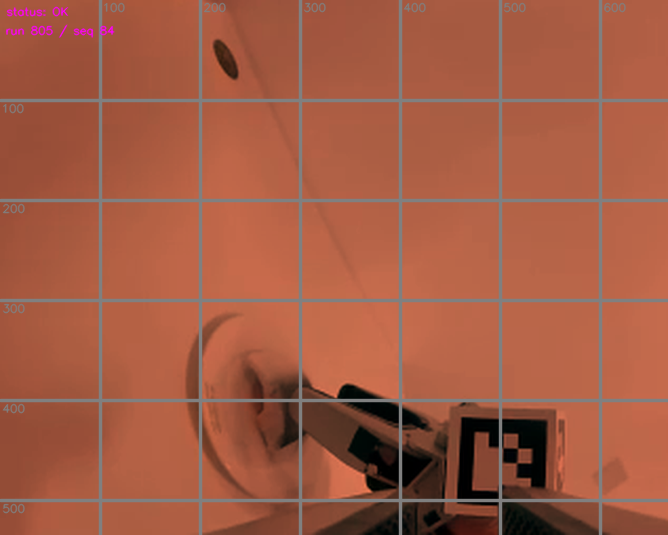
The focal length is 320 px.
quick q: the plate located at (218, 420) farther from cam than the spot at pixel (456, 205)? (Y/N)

N

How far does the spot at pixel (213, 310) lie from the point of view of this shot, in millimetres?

The spot at pixel (213, 310) sits about 295 millimeters away.

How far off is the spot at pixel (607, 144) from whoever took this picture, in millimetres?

It's 498 millimeters away.

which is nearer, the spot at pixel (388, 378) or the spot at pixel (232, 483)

The spot at pixel (232, 483) is closer to the camera.

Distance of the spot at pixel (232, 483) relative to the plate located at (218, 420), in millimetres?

roughly 48 millimeters

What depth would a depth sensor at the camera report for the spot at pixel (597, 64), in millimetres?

The spot at pixel (597, 64) sits about 435 millimeters away.

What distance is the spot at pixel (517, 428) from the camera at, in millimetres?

Around 146 millimeters.

